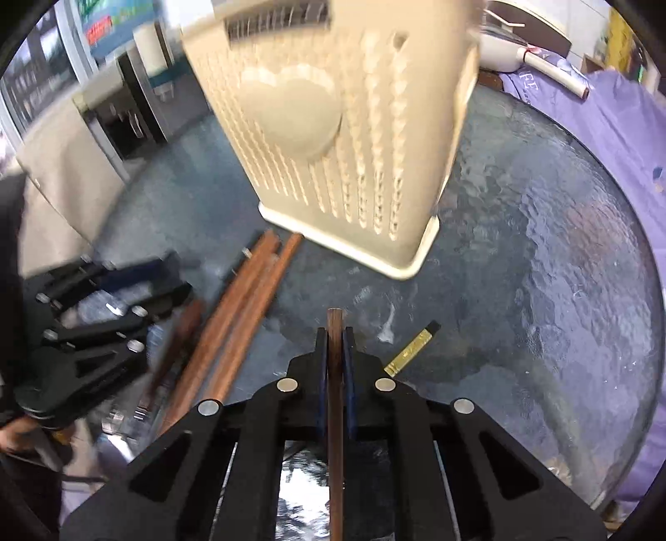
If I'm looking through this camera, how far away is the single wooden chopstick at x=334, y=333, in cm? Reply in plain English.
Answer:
Looks like 11.5 centimetres.
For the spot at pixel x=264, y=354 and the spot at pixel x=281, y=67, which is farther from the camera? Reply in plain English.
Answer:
The farther one is the spot at pixel x=264, y=354.
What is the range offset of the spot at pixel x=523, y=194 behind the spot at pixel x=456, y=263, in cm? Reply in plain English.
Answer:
Just about 2.7 centimetres.
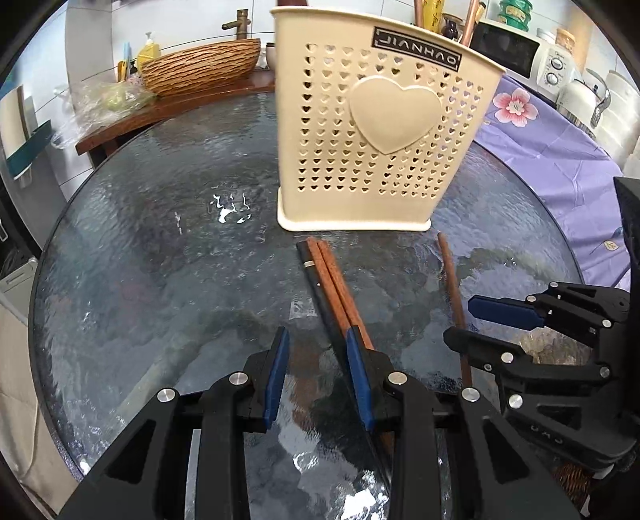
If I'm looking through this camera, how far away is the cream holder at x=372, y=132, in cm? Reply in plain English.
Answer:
Looks like 12.5 centimetres.
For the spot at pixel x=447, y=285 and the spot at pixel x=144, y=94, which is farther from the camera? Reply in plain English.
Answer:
The farther one is the spot at pixel x=144, y=94.
